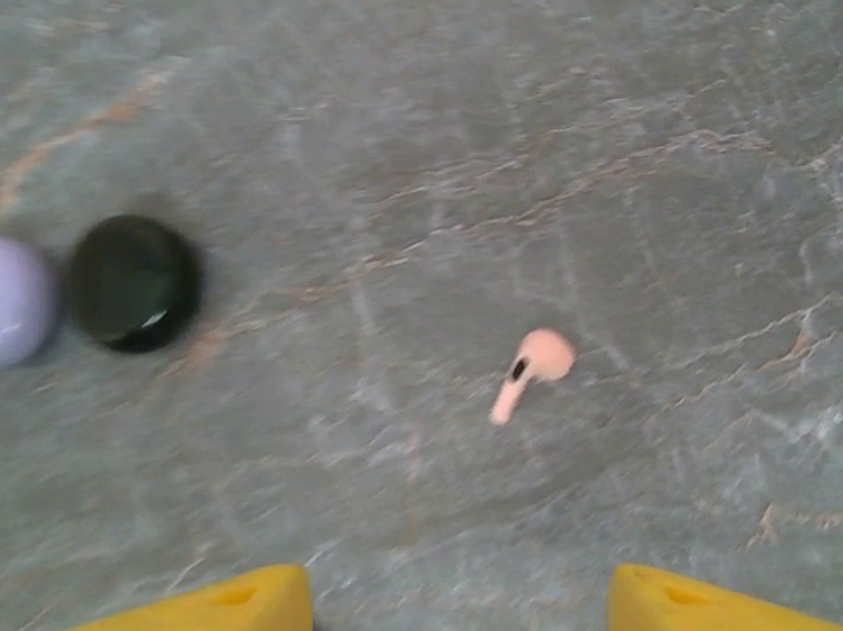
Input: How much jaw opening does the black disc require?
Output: 4.6 centimeters.
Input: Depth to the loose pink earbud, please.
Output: 18.0 centimeters.
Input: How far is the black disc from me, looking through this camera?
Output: 20.5 centimeters.
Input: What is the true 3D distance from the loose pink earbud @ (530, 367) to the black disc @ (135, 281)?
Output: 13.6 centimeters.
